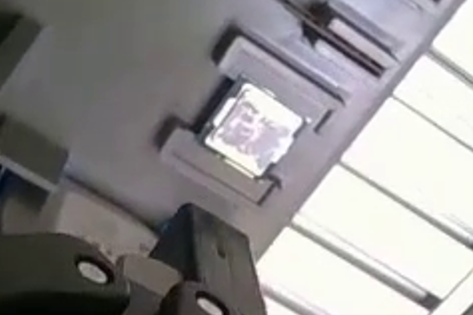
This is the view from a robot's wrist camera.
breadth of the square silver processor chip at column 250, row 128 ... 3.5 centimetres.
